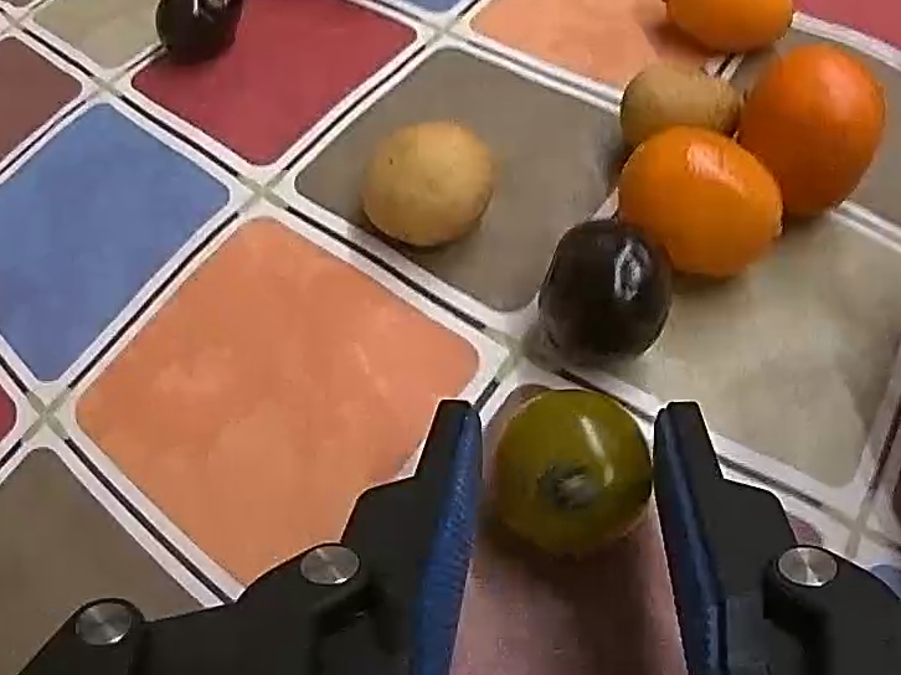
For a 0.012 metres opening, is the dark plum-coloured fruit at 606,297 narrow enough? True or false?
=> False.
